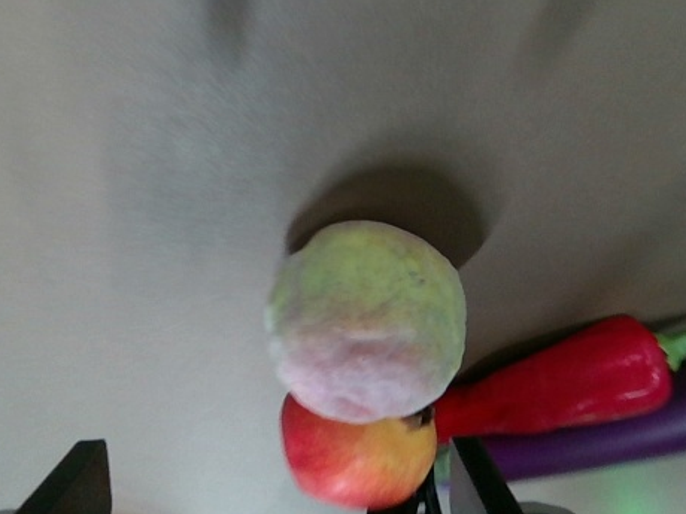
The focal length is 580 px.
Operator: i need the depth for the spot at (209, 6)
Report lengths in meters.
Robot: 0.165
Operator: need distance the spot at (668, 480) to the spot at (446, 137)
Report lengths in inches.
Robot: 14.5
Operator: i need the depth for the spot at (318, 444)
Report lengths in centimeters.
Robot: 27.2
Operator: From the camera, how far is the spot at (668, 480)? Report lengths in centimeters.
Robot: 43.1
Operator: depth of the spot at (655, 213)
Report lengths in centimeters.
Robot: 22.5
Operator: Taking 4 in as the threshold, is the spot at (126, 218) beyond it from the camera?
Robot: Yes.
